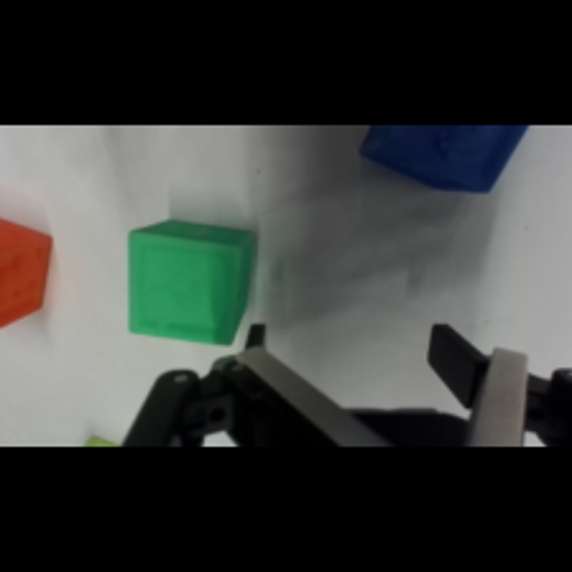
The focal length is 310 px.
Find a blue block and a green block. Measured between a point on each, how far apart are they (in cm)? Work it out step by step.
Blue block: at (445, 154), depth: about 13.4 cm
Green block: at (190, 282), depth: about 14.6 cm
Gap in the image plane: about 12.7 cm
Depth gap = 14.6 - 13.4 = 1.2 cm
Distance = sqrt(gap in the image plane^2 + depth gap^2) = sqrt(12.7^2 + 1.2^2) = 12.8 cm
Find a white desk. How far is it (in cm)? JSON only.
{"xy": [333, 256], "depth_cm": 19.5}
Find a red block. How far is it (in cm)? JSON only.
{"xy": [21, 269], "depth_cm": 18.1}
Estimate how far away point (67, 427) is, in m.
0.235
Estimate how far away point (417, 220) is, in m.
0.187
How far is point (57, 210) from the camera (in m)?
0.191
